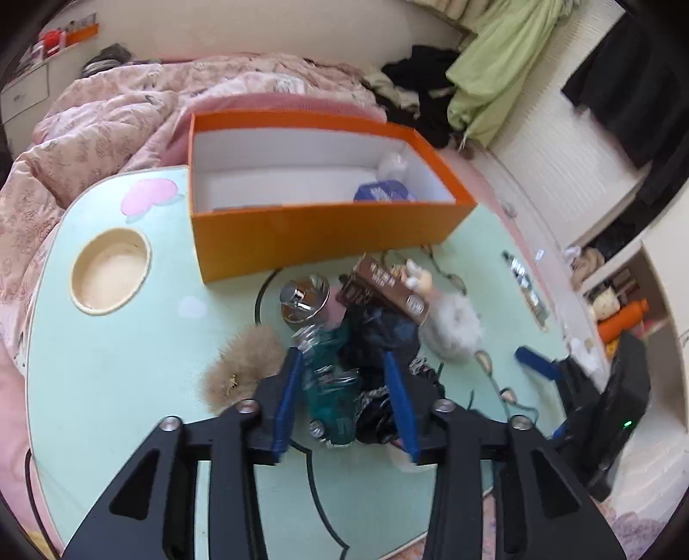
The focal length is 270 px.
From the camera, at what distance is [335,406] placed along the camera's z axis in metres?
0.129

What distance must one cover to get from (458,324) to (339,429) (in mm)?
119

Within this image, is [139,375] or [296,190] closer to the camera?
[139,375]

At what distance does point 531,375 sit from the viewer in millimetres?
228

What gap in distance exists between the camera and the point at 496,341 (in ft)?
0.760

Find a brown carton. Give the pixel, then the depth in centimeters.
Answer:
[388, 289], 16.2 centimeters

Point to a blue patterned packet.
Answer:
(383,192)

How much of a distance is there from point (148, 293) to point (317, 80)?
937 mm

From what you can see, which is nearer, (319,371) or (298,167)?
(319,371)

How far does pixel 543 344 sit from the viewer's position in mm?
260

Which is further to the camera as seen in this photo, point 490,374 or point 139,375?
point 490,374

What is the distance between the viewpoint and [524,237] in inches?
32.50

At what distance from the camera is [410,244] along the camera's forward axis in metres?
0.243

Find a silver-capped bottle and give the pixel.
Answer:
(304, 297)

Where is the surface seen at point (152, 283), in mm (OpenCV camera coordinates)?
(-135, -4, 151)

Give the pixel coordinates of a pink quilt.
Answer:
(108, 112)

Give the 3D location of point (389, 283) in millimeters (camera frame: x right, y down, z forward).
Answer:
(29, -3, 166)

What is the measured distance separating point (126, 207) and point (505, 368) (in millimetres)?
389

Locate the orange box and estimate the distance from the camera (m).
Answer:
(323, 233), 0.168 m

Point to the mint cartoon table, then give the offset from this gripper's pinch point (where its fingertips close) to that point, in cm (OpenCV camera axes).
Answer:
[129, 388], offset (-13.0, 2.6, -1.7)

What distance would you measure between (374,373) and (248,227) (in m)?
0.105

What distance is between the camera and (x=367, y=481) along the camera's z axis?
0.135 m

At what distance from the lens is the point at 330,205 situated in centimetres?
14.4
